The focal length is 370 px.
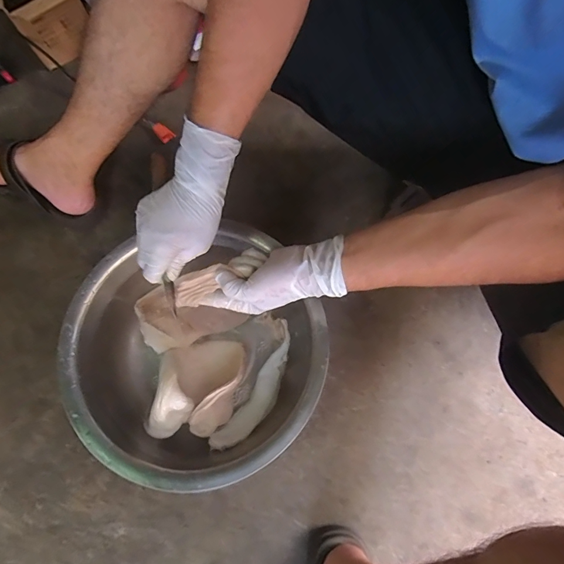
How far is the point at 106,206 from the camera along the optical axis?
0.648 meters

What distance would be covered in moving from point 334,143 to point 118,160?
1.270 feet

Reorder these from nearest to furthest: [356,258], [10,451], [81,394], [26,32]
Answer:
[356,258] < [81,394] < [10,451] < [26,32]

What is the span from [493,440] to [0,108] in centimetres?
103.3

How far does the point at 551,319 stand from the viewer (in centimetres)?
27.7

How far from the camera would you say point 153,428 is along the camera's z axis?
18.86 inches

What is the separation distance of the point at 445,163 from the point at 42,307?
2.073 ft

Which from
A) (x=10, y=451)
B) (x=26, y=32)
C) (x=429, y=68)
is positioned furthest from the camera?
(x=26, y=32)

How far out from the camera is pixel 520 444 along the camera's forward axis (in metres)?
0.527

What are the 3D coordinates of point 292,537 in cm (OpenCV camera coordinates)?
(1.4, 34.0, 49.5)

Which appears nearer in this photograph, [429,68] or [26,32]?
[429,68]

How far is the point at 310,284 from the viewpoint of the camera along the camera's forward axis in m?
0.389

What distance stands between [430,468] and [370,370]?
0.150m

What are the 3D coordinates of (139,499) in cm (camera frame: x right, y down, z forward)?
(-19.8, 30.2, 51.5)

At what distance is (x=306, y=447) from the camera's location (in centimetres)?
53.4

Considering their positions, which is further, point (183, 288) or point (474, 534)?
point (474, 534)

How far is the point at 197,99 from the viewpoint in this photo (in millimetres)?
358

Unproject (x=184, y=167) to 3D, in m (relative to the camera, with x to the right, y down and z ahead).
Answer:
(-0.102, -0.120, 0.390)

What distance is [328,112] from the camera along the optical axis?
44.6 cm

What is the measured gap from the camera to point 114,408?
483 millimetres

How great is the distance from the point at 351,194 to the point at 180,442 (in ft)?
1.530

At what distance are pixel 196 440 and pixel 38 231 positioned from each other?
0.446 m
